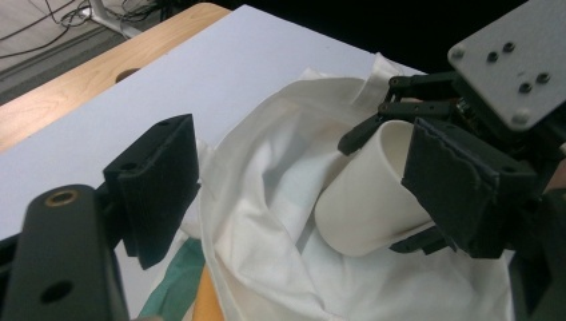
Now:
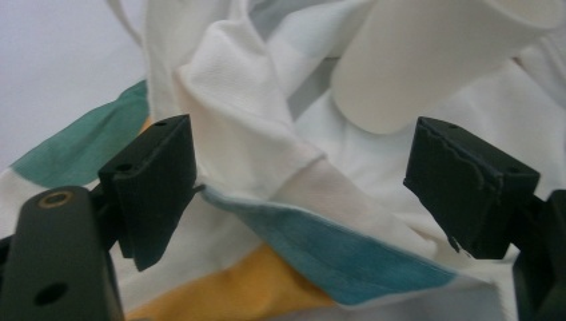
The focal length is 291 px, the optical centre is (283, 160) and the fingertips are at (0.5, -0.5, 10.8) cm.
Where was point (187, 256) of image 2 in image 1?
out of view
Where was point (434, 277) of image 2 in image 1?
out of view
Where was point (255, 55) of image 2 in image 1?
[275, 231]
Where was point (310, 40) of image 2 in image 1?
[305, 196]
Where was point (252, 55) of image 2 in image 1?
[273, 232]
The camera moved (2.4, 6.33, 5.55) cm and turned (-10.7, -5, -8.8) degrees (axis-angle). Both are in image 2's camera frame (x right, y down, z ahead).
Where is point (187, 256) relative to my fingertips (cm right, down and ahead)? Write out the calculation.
Match in image 1: out of view, so can't triangulate
Depth by eye ≈ 15.6 cm
Right of the camera = (x - centre x) × depth / focal length = (187 - 283) × 15.6 / 291 = -5.1 cm
Down from the camera = (y - centre y) × depth / focal length = (256 - 160) × 15.6 / 291 = 5.1 cm
Offset = (right, down, depth) - fingertips = (-5.1, 5.1, 15.6) - (0.5, -0.5, 10.8) = (-5.6, 5.6, 4.8) cm
Would closing now pinch that exact spot? no
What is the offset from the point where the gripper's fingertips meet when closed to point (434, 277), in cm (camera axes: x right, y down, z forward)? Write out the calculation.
Match in image 1: out of view, so can't triangulate
Depth by eye ≈ 10.6 cm
Right of the camera = (x - centre x) × depth / focal length = (434 - 283) × 10.6 / 291 = 5.5 cm
Down from the camera = (y - centre y) × depth / focal length = (277 - 160) × 10.6 / 291 = 4.3 cm
Offset = (right, down, depth) - fingertips = (5.5, 4.3, 10.6) - (0.5, -0.5, 10.8) = (5.0, 4.8, -0.2) cm
Would closing now pinch that exact spot? no
